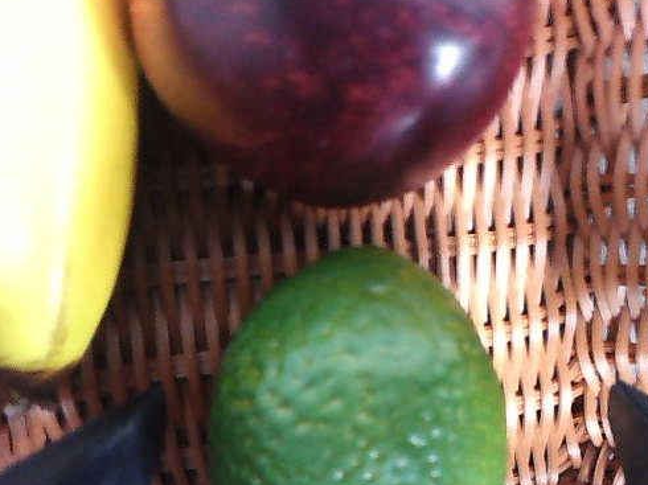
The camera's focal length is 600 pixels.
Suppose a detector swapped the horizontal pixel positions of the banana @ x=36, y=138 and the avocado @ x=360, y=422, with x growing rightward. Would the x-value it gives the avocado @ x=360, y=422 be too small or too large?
Too small
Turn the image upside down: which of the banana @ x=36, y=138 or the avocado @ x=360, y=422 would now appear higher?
The avocado
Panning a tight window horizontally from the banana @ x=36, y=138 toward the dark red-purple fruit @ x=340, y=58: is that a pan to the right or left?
Right
